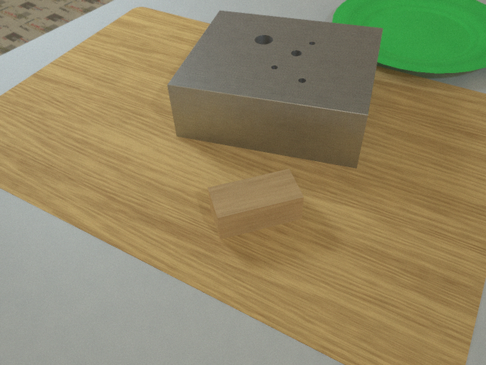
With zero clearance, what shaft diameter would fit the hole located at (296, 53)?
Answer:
1.1cm
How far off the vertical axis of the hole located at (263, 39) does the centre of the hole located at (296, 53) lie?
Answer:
4.1cm
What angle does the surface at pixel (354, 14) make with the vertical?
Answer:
78 deg
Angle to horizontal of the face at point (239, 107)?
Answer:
90 deg
